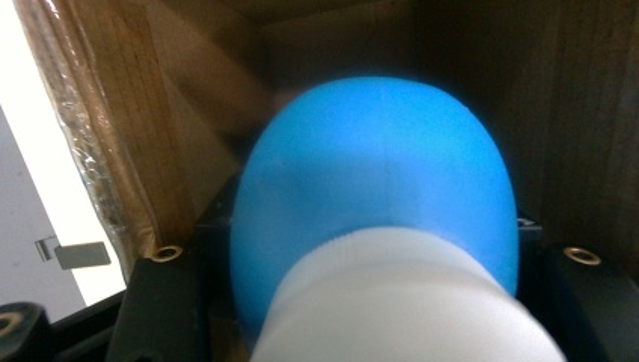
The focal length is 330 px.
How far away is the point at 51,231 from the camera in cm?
30.2

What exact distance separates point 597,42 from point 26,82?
0.318m

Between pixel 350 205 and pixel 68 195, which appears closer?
pixel 350 205

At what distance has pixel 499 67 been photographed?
100 mm

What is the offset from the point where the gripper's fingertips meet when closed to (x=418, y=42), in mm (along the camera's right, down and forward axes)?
(47, -81, 75)

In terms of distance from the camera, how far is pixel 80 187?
0.840 feet

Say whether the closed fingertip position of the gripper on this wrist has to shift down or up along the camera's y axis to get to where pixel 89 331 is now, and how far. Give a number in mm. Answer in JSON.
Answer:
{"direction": "down", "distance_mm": 32}

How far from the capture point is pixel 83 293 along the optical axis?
28.9cm

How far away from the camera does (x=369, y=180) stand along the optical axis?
6.9 cm

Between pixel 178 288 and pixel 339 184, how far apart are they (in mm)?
40

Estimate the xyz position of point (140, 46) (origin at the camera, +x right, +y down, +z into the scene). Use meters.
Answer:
(-0.034, -0.026, 0.062)

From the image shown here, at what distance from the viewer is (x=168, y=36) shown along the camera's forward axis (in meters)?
0.073

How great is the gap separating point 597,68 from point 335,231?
0.062 m

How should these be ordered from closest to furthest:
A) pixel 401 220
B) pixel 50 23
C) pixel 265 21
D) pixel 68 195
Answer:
pixel 50 23 < pixel 401 220 < pixel 265 21 < pixel 68 195

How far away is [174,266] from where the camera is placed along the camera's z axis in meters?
0.072

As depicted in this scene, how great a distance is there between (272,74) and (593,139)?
171 mm

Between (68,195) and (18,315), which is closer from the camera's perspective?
(18,315)

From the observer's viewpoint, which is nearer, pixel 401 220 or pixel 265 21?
pixel 401 220

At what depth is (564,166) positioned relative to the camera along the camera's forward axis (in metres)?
0.066

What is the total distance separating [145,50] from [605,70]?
0.089m

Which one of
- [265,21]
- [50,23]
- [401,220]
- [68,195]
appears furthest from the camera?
[68,195]

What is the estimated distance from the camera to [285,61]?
20.1 centimetres

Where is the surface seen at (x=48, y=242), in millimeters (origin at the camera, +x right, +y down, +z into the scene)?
(-251, 56, 300)

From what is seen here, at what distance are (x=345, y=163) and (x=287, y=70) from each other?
0.151m

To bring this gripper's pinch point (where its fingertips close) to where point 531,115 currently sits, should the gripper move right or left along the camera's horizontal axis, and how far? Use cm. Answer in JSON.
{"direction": "right", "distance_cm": 4.6}

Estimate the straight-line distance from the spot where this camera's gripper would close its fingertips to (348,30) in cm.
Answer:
12.4

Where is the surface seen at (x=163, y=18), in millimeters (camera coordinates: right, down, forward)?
(-34, -36, 71)
